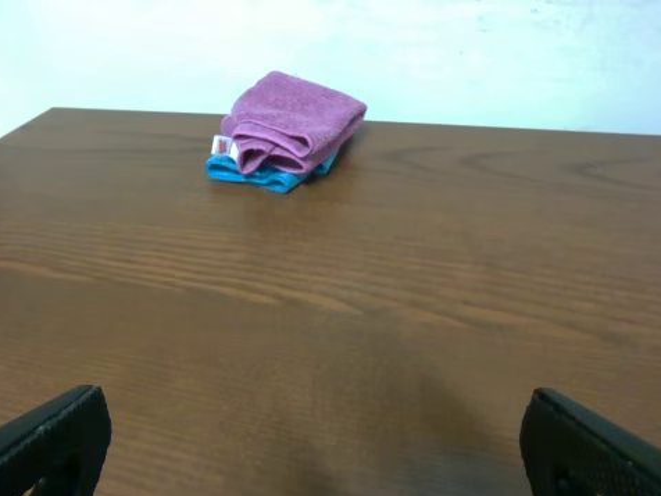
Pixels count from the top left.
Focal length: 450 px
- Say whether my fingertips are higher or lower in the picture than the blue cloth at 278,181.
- The fingertips are lower in the picture.
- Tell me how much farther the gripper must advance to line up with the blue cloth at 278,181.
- 376 mm in the pointing direction.
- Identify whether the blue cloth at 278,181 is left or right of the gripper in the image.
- It's left for the blue cloth at 278,181.
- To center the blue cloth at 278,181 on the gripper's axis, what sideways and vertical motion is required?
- Move 34 mm to the left and 67 mm down.
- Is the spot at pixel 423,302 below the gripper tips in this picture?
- No.
